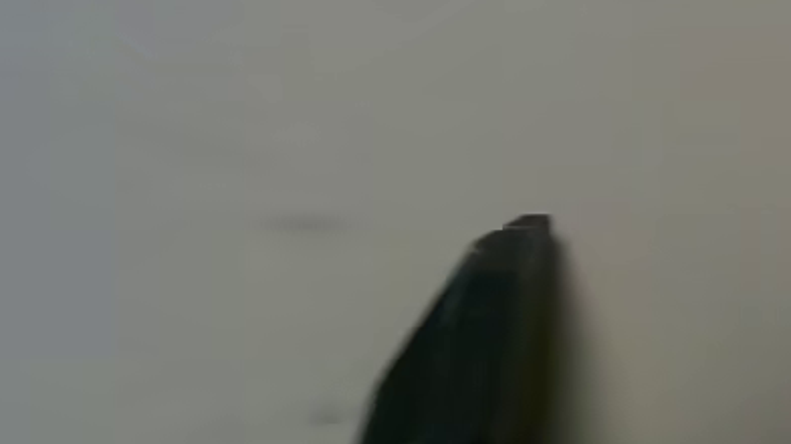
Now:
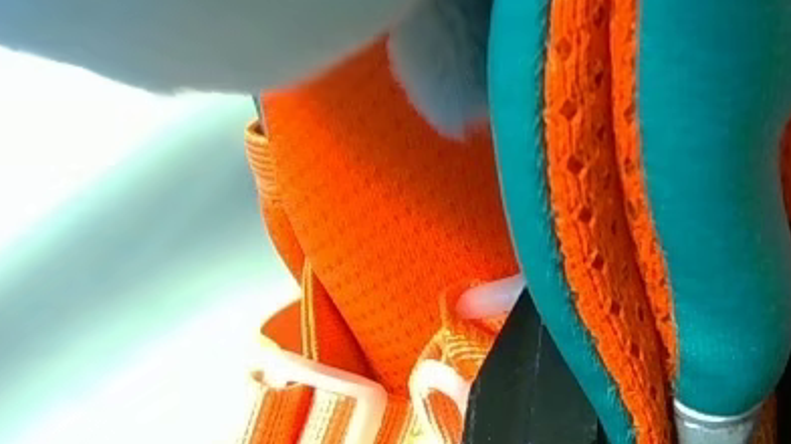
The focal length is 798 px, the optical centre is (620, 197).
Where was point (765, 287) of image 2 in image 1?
moved
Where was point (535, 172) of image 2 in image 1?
moved
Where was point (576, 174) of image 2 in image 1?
moved
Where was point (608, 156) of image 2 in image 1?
moved
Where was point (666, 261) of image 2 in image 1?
moved
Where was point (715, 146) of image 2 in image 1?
out of view
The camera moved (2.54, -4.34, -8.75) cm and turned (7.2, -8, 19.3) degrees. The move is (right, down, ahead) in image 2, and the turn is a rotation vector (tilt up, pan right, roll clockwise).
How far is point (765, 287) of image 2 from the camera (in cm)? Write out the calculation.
In image 1: it moved, so can't triangulate
Estimated depth ≈ 7.4 cm
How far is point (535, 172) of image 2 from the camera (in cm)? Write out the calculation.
In image 1: it moved, so can't triangulate
Estimated depth ≈ 6.7 cm
